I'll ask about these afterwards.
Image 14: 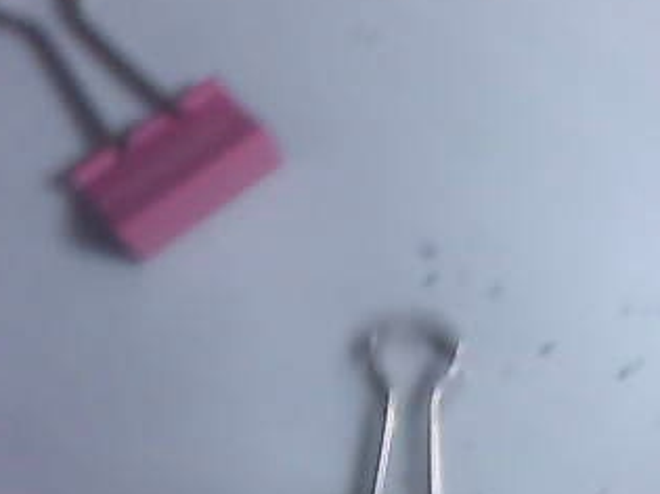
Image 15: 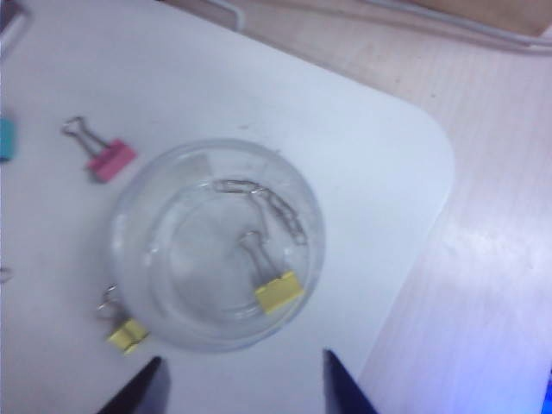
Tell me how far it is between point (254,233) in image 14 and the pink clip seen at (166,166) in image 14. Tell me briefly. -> Around 0.6 in.
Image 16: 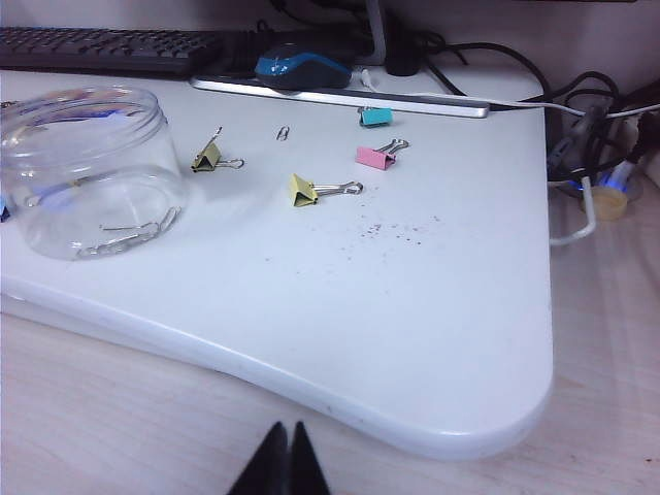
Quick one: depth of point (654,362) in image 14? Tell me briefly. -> It's 5.6 in away.
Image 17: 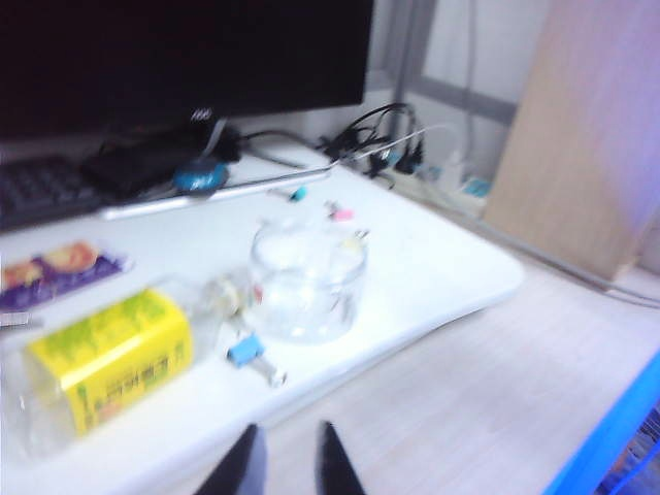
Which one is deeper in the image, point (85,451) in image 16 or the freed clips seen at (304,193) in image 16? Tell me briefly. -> The freed clips seen at (304,193) in image 16 is further.
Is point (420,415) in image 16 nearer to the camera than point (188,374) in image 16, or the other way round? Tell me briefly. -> Point (420,415) in image 16 sits closer.
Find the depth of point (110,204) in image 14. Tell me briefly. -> I'd estimate 5.5 in.
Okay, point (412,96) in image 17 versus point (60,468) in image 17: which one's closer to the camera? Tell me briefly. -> It's point (60,468) in image 17.
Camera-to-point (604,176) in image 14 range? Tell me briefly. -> Its depth is about 5.8 in.
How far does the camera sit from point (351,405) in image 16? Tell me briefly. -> The camera is 7.4 in from point (351,405) in image 16.
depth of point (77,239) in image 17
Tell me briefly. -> Looks like 18.6 in.
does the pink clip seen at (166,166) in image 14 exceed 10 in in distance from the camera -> No.
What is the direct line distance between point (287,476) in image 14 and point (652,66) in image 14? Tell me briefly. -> Close to 3.4 in.
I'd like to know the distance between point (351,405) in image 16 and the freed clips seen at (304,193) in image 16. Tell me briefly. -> I'd say 6.1 in.
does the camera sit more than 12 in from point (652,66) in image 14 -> No.
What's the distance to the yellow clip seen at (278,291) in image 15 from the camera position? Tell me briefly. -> Roughly 9.1 in from the viewpoint.
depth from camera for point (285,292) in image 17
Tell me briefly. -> Maybe 14.8 in.
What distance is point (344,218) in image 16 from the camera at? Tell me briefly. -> Roughly 11.5 in.
